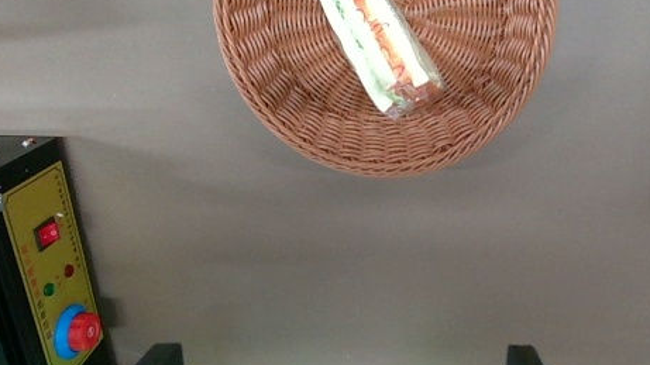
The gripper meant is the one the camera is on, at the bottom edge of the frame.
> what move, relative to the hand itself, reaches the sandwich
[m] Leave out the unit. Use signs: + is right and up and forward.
[0.006, 0.111, 0.290]
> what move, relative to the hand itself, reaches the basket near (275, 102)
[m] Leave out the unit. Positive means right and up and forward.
[-0.093, 0.064, 0.367]
